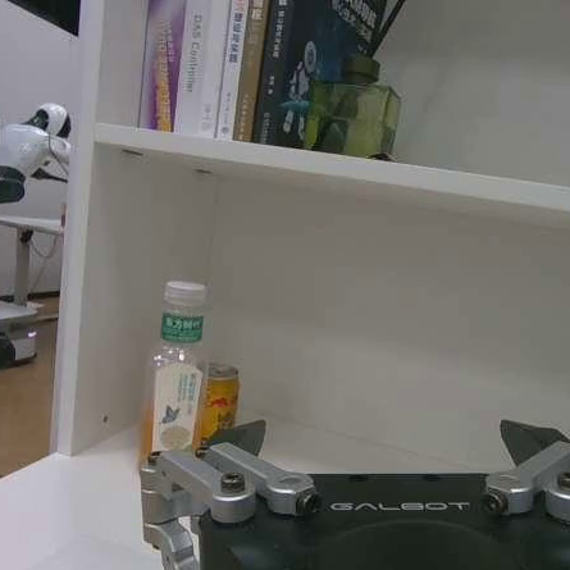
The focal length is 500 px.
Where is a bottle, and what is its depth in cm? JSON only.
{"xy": [174, 383], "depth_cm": 49.8}
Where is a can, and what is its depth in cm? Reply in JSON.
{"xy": [218, 415], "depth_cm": 59.1}
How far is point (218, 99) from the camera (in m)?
0.498
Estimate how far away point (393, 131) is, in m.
0.544
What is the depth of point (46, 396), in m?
2.386
